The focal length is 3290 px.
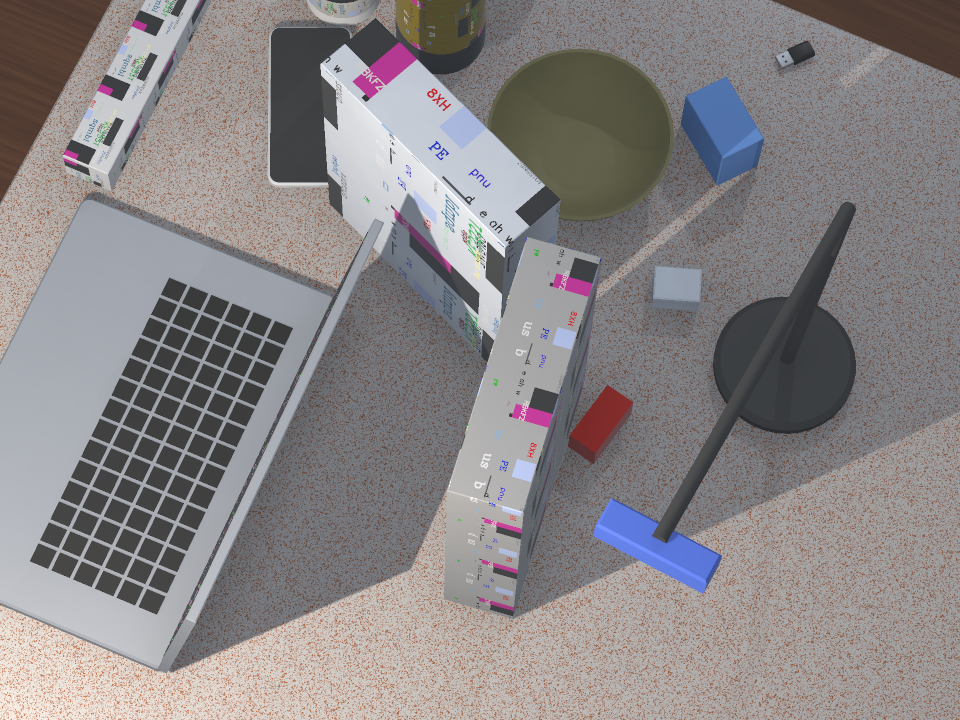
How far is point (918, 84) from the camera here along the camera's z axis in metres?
2.79

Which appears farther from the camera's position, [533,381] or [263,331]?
[263,331]

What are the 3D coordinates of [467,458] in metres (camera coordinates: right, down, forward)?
(-0.009, 0.071, 2.364)

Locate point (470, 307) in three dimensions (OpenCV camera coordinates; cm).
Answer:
(-0.8, -4.2, 261.8)

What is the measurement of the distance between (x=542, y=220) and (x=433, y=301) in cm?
26.2

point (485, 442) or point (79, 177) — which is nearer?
point (485, 442)

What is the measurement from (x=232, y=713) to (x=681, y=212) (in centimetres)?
56.1

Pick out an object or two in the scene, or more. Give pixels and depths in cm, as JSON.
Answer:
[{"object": "bowl", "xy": [586, 130], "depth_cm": 276.1}, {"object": "block", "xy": [600, 424], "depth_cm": 264.6}]

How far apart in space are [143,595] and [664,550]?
473 millimetres

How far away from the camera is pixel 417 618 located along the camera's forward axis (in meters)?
2.62

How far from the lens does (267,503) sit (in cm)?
264.9

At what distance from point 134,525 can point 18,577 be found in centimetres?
10.0

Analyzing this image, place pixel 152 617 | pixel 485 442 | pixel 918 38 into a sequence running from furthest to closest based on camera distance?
pixel 918 38 > pixel 152 617 > pixel 485 442

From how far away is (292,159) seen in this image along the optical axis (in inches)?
107.96

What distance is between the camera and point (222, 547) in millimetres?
2410

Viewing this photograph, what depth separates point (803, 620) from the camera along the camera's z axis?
2.62 m

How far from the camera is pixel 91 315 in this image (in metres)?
2.69

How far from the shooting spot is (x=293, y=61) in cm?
277.3
